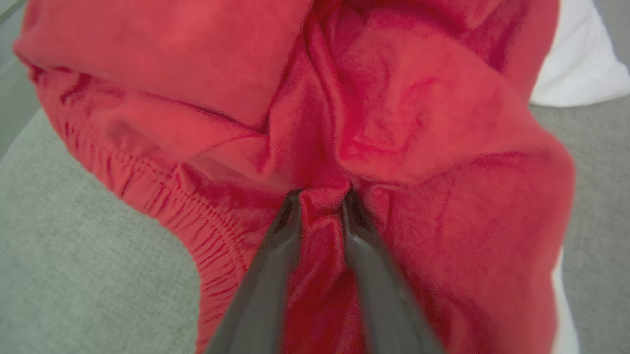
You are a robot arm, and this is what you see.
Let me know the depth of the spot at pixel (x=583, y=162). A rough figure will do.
approx. 11 cm
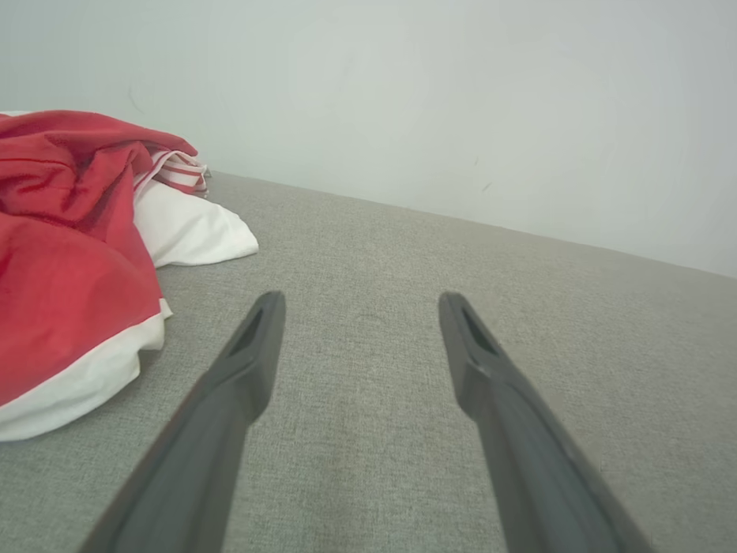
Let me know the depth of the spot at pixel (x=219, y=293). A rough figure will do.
approx. 27 cm
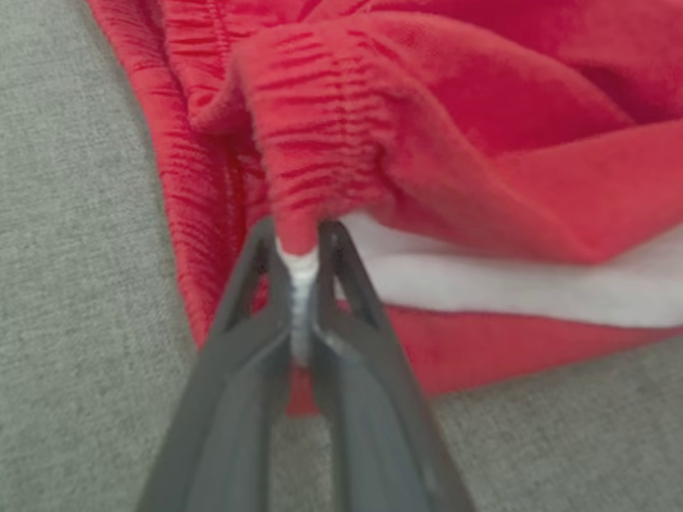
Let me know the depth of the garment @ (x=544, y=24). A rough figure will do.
approx. 14 cm
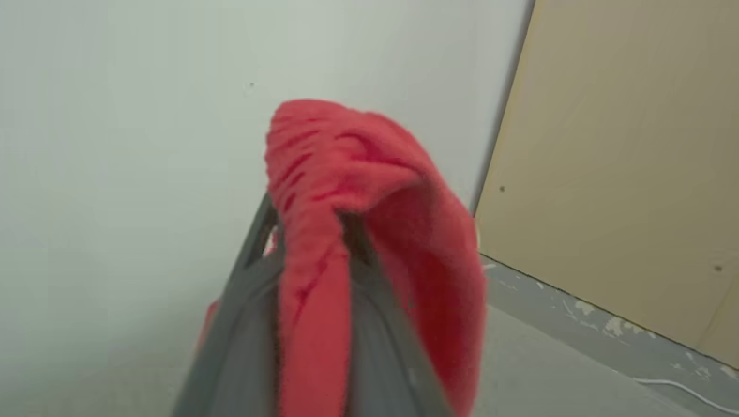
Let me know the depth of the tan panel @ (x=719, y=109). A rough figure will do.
approx. 102 cm
